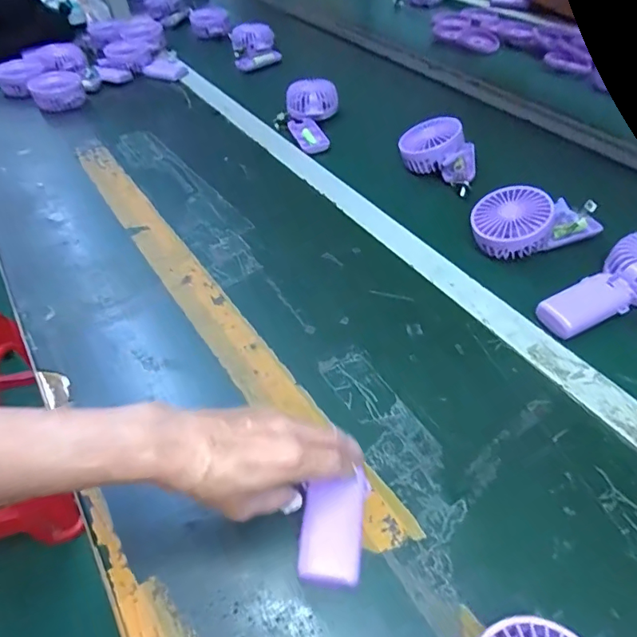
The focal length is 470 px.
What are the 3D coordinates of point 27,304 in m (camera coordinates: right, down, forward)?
(-0.323, -0.016, 0.527)

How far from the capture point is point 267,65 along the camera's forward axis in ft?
3.49

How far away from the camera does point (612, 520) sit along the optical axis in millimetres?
358

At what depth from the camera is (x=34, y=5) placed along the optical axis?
104.0 cm

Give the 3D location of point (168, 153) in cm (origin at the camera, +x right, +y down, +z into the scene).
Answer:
(-24.8, -27.3, 78.7)

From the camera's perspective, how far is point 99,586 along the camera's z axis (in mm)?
1041

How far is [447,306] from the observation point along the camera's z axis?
506 mm

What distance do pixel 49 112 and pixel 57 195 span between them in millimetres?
355

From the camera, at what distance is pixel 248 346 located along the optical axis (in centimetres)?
48.0

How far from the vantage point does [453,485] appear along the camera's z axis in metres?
0.38

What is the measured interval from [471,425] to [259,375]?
0.20m

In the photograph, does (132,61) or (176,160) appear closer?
(176,160)

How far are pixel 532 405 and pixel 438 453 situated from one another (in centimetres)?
10.2

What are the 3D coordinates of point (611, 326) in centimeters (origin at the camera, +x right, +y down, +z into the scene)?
(29.7, 0.9, 48.2)

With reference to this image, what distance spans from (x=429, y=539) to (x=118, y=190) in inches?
24.87

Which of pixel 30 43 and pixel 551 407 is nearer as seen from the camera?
pixel 551 407

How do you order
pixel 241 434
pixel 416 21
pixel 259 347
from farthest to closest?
pixel 416 21
pixel 259 347
pixel 241 434

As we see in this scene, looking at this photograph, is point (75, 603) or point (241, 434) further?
point (75, 603)

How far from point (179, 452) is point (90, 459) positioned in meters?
0.05

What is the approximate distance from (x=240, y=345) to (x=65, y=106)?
2.404ft

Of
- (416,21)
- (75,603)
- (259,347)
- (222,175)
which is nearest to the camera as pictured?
(259,347)

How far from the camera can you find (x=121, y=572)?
1.115 ft

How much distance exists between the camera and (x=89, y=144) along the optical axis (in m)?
0.80
